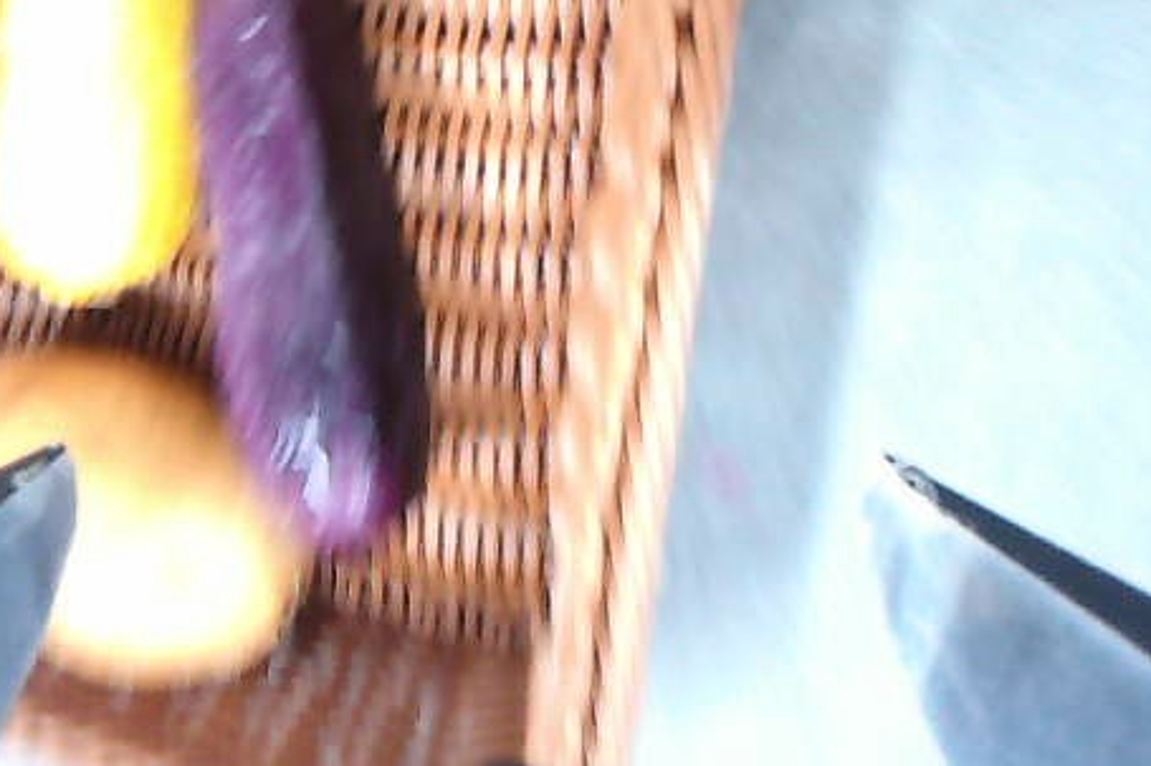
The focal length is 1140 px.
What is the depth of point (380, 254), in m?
0.233
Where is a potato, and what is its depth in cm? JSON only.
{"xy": [183, 575], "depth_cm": 24.1}
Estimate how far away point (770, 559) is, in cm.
25.4
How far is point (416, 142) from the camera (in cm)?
25.6
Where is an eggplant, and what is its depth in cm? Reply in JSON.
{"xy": [317, 309], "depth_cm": 22.4}
